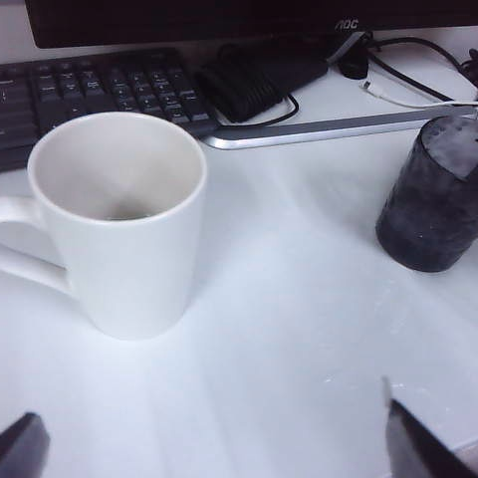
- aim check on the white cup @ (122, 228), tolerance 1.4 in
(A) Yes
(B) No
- B
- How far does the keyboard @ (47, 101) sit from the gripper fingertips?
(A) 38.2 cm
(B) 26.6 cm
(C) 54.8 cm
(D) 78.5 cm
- A
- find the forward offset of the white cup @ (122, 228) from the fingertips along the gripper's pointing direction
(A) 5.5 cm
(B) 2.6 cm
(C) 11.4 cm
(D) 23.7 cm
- C
